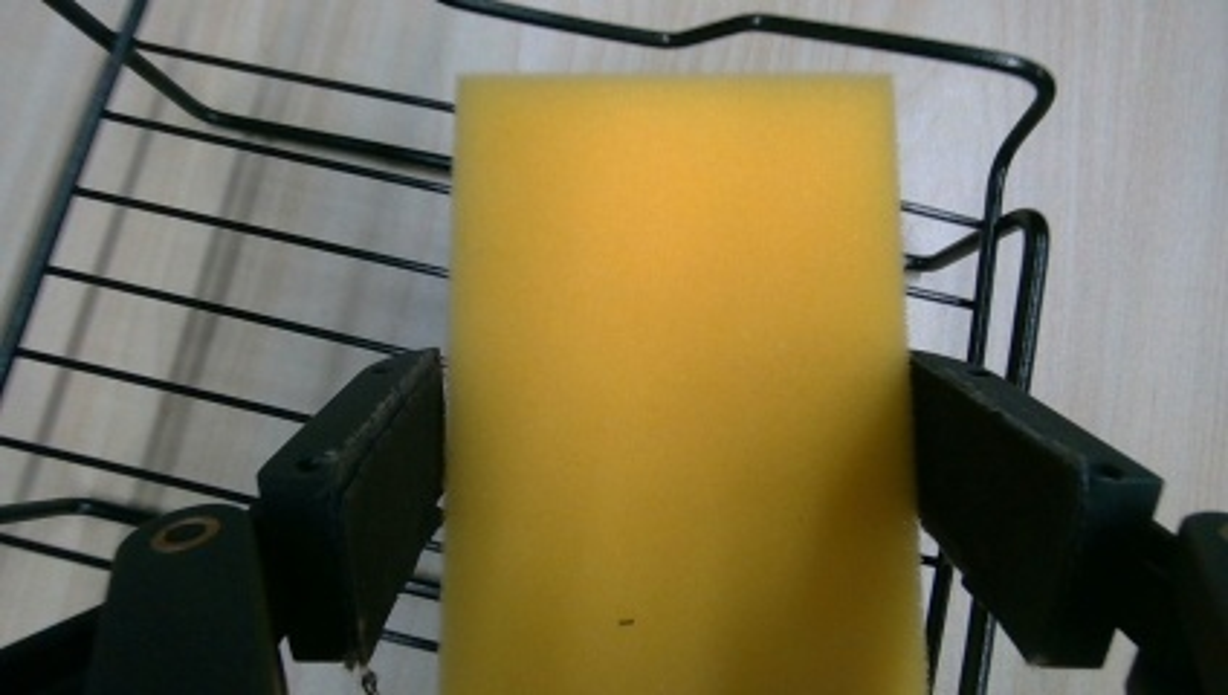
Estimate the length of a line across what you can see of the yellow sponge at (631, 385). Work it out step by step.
Physical size ~ 6.0 cm
Edge pixels: (450, 385), (907, 385)
Apparent size = 907 - 450 = 457 px
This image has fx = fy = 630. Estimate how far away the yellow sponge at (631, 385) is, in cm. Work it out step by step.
Distance = focal length * physical size / apparent size = 630 * 6.0 / 457 = 8.3 cm
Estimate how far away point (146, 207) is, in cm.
15.9
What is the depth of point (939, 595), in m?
0.119
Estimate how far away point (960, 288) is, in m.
0.162
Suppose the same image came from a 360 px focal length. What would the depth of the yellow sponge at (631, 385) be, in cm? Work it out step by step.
Distance = focal length * physical size / apparent size = 360 * 6.0 / 457 = 4.7 cm
